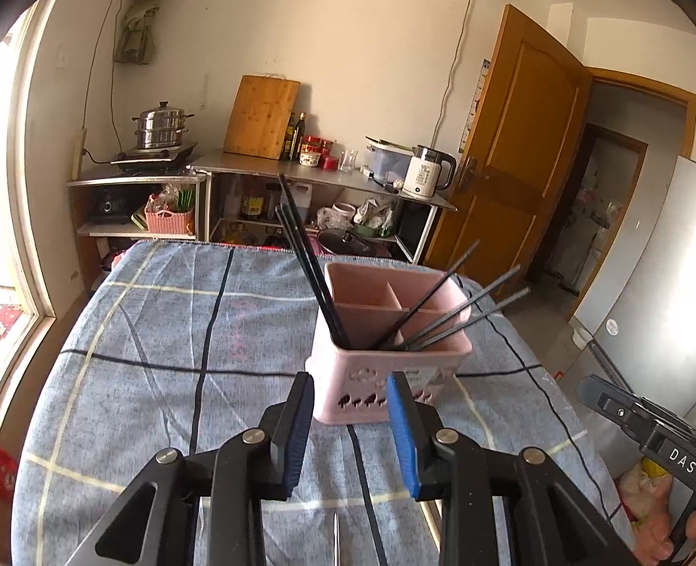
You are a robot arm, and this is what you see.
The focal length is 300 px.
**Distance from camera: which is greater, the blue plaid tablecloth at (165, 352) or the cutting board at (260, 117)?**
cutting board

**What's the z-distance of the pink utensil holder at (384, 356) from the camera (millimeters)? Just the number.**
244

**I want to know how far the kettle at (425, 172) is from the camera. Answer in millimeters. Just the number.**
1202

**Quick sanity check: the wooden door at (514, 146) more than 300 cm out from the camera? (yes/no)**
no

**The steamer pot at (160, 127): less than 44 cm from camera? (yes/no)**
no

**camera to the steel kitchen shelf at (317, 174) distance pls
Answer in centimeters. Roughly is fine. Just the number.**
125

